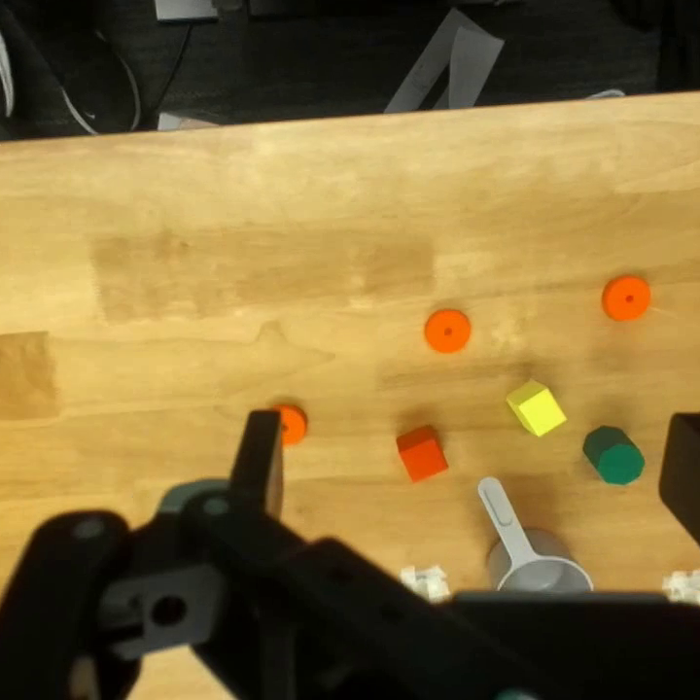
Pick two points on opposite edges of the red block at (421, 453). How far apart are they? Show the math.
Real size ≈ 3.9 cm
Edges: (412, 431), (430, 475)
Size in the image = √((430 - 412)² + (475 - 431)²) = 48 px
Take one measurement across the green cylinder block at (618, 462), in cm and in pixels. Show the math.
Real size ≈ 5.0 cm
Edges: (595, 430), (632, 481)
Size in the image = √((632 - 595)² + (481 - 430)²) = 63 px
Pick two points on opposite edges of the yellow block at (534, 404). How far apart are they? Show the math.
Real size ≈ 4.2 cm
Edges: (522, 386), (550, 429)
Size in the image = √((550 - 522)² + (429 - 386)²) = 51 px
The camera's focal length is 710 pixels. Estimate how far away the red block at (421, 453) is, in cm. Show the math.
Distance from the camera = focal length · real size / size in the image = 710 · 3.9 / 48 = 57.7 cm
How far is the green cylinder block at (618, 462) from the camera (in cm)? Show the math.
Distance from the camera = focal length · real size / size in the image = 710 · 5.0 / 63 = 56.3 cm
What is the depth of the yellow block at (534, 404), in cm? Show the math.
Distance from the camera = focal length · real size / size in the image = 710 · 4.2 / 51 = 58.5 cm
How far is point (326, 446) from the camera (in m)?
0.618
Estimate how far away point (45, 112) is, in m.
1.215
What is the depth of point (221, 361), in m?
0.590
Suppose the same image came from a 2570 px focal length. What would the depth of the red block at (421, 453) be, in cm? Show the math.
Distance from the camera = focal length · real size / size in the image = 2570 · 3.9 / 48 = 208.8 cm
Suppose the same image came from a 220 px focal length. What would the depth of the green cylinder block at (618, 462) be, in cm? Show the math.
Distance from the camera = focal length · real size / size in the image = 220 · 5.0 / 63 = 17.5 cm
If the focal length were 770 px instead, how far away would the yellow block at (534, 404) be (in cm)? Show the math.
Distance from the camera = focal length · real size / size in the image = 770 · 4.2 / 51 = 63.4 cm
